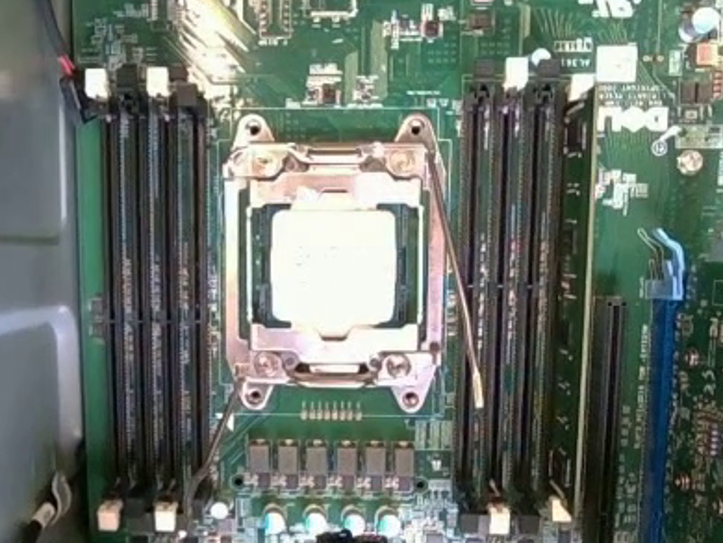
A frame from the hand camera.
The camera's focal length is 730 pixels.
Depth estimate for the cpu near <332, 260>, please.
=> 25.2 centimetres
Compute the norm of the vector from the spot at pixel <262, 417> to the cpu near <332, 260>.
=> 6.3 centimetres
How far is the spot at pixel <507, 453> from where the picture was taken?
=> 26.1 centimetres
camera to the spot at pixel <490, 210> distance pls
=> 26.1 centimetres
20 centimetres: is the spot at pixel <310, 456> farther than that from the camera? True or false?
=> true
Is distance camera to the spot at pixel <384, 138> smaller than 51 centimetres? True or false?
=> true
